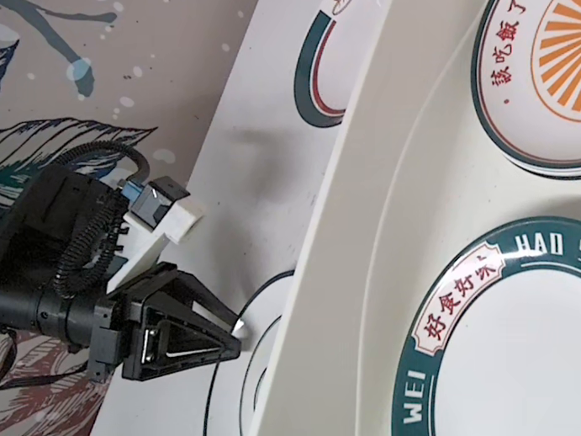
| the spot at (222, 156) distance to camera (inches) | 28.2 |
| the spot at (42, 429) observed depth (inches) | 32.1 |
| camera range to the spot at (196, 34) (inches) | 32.6 |
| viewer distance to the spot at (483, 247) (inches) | 12.4 |
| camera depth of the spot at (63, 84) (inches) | 30.5 |
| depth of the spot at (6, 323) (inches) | 20.7 |
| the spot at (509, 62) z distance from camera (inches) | 13.5 |
